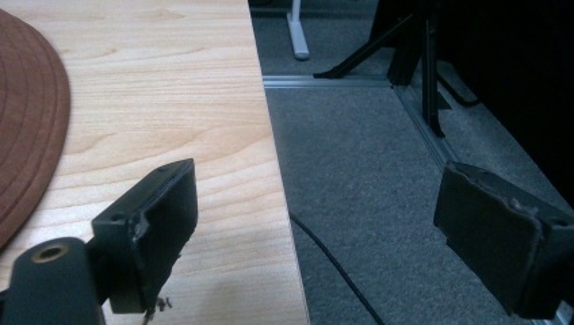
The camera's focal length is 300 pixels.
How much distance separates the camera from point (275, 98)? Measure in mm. The camera is 1220 mm from point (275, 98).
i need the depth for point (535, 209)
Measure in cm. Roughly 6.3 cm from the viewpoint.
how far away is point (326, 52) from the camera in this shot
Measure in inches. Maybe 60.0 in.
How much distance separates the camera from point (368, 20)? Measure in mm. About 1840 mm.
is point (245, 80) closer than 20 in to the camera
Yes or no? yes
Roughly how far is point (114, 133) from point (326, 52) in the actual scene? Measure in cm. Around 150.3 cm, point to point.
